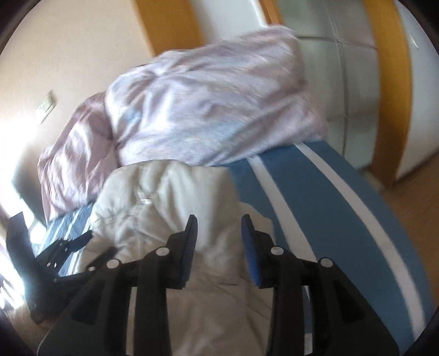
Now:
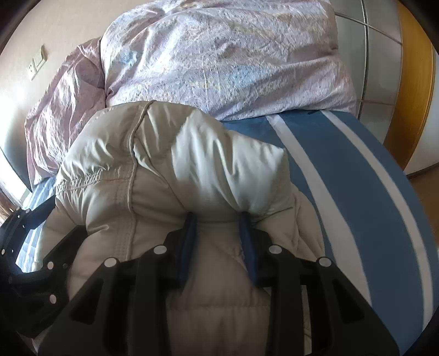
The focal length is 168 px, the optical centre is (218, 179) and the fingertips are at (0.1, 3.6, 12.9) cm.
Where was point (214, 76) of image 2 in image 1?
[201, 132]
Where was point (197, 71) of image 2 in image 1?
[188, 129]
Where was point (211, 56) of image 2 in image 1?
[197, 116]
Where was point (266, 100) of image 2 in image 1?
[245, 145]
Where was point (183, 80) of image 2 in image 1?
[178, 137]
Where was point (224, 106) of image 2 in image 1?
[212, 155]
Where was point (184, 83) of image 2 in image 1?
[180, 140]
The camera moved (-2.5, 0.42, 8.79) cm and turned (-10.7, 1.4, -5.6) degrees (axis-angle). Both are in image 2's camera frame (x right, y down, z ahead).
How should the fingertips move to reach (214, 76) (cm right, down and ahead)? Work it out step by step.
Same point in image 1: (201, 132)
Lens distortion: too large to triangulate
Depth: about 25.0 cm
Right of the camera: about -0.7 cm
Down from the camera: about -17.7 cm
Offset = (right, down, depth) - fingertips = (-0.7, -17.7, 25.0) - (0.1, 3.6, 12.9) = (-0.8, -21.3, 12.1) cm
Is that point where the fingertips would close? no
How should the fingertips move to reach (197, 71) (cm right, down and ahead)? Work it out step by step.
Same point in image 1: (188, 129)
Lens distortion: too large to triangulate
Depth: about 24.4 cm
Right of the camera: about -3.6 cm
Down from the camera: about -18.6 cm
Offset = (right, down, depth) - fingertips = (-3.6, -18.6, 24.4) - (0.1, 3.6, 12.9) = (-3.7, -22.2, 11.5) cm
Is that point where the fingertips would close? no
